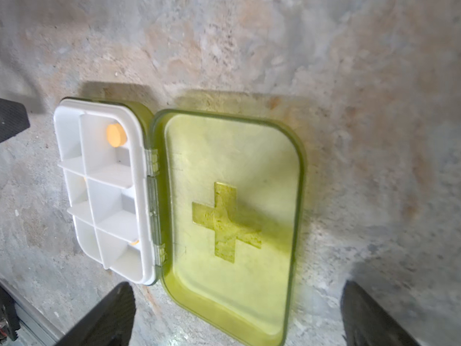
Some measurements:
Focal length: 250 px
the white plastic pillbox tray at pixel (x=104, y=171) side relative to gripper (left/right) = left
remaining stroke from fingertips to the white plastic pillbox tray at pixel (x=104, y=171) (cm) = 6
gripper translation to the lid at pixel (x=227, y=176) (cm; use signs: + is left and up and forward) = 0, 3, 3
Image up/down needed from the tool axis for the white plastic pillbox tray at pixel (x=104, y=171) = up
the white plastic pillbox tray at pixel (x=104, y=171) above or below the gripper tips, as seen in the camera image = above
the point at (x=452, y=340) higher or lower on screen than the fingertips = lower
